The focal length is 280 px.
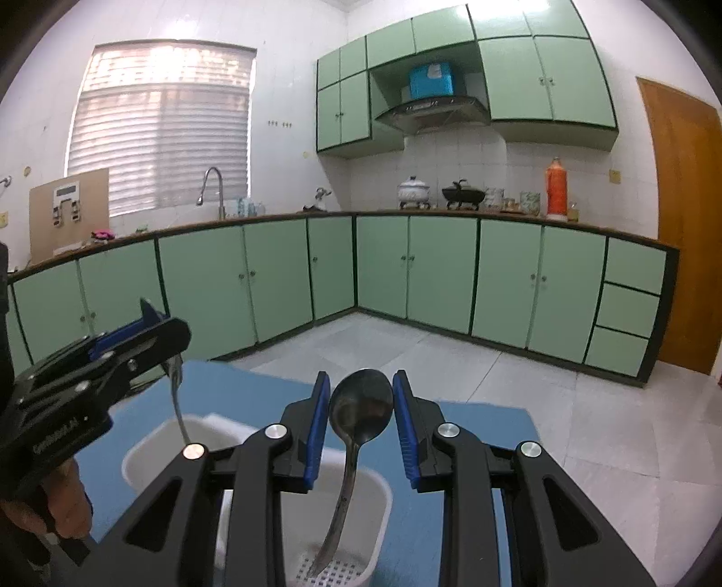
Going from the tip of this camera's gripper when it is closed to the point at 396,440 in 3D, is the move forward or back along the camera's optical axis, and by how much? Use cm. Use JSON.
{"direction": "forward", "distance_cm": 16.9}

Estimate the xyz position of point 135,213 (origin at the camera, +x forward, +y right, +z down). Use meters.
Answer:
(1.270, -1.458, -0.606)

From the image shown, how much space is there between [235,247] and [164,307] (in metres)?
0.505

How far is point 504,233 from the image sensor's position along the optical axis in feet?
4.362

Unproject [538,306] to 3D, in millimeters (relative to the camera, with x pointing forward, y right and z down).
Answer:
(1297, 970, -4)

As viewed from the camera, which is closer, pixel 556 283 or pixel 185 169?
pixel 556 283

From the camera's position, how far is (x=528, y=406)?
1.027 metres

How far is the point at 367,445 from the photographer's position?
0.291 metres

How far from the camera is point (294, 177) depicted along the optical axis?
2156 millimetres

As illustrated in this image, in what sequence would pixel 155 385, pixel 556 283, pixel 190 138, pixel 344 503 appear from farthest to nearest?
pixel 190 138 → pixel 556 283 → pixel 155 385 → pixel 344 503

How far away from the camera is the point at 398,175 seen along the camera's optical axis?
2281 millimetres

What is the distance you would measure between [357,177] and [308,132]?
2.241ft

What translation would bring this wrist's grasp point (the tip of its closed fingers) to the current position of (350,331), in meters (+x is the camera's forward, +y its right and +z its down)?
(1.796, -0.074, 0.127)

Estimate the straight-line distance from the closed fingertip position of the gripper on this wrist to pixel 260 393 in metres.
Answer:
0.312

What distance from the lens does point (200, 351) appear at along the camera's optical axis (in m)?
1.330

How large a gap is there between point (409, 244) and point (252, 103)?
5.630ft

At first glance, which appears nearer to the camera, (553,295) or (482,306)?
(553,295)

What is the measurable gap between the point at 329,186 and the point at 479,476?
2.711 metres

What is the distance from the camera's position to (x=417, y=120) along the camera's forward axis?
172.1 cm

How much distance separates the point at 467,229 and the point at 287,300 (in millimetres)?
1181

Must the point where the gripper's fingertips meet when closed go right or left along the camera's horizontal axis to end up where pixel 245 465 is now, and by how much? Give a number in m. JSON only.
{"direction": "left", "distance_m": 0.033}

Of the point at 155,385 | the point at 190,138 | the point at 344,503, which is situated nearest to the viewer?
the point at 344,503

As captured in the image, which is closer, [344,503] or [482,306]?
[344,503]

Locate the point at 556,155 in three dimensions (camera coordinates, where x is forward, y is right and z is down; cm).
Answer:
(135.5, 135.9, -106.3)

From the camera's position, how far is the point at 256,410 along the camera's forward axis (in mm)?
346

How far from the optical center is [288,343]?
1737mm

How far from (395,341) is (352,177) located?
70.73 inches
